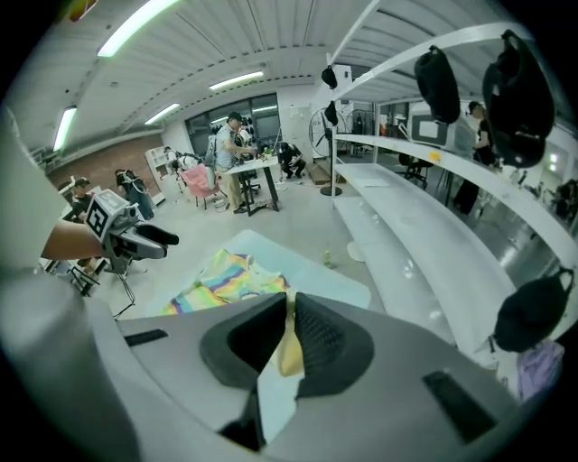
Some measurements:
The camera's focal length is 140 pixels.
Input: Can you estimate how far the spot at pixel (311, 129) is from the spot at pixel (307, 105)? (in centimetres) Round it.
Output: about 77 cm
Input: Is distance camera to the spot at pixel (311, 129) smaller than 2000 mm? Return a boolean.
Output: false
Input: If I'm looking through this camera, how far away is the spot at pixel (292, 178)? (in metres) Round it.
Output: about 3.38 m
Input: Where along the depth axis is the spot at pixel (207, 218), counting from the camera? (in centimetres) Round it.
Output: about 226 cm
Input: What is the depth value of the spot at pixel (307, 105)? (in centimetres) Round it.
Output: about 320 cm
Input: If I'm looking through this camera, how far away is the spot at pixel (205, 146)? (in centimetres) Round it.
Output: about 403 cm
